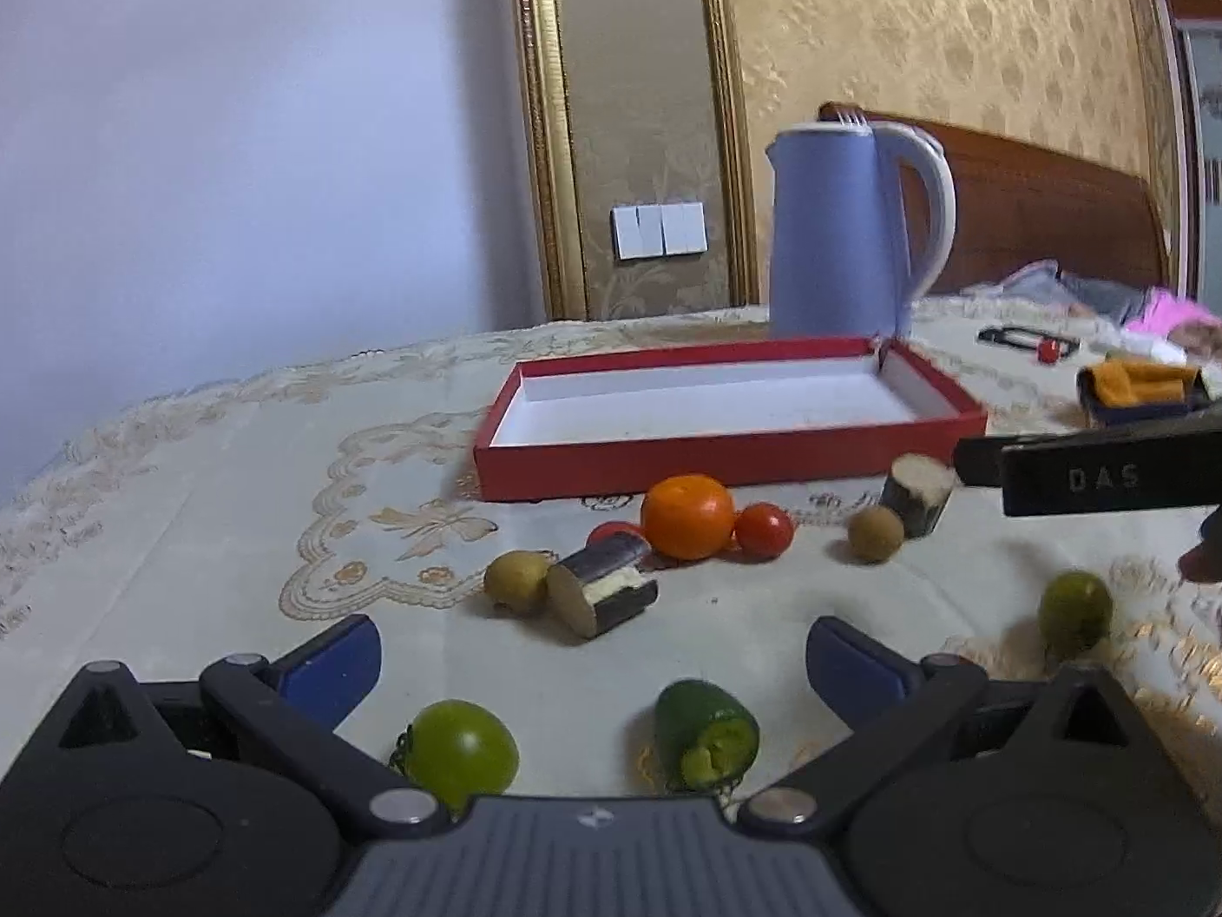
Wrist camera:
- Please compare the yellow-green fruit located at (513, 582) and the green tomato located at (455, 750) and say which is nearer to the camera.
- The green tomato is the nearer one.
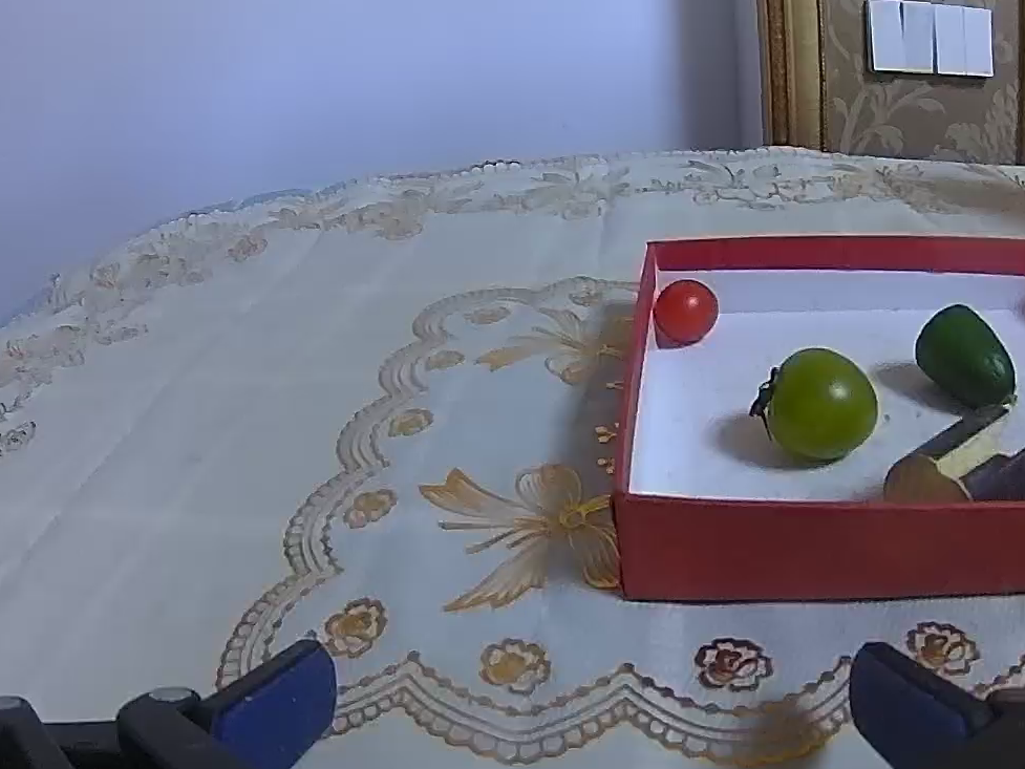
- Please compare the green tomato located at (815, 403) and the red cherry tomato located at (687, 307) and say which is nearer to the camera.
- The green tomato is the nearer one.
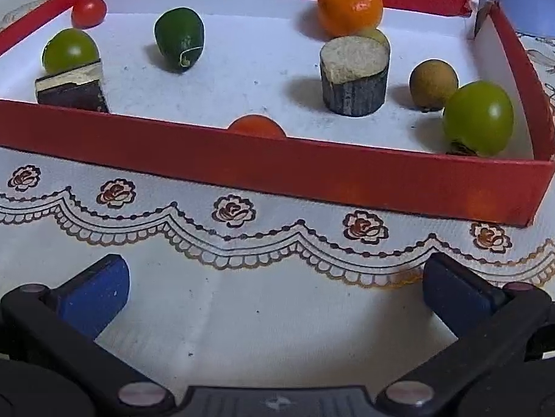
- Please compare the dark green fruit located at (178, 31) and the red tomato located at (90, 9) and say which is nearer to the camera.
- The dark green fruit is the nearer one.
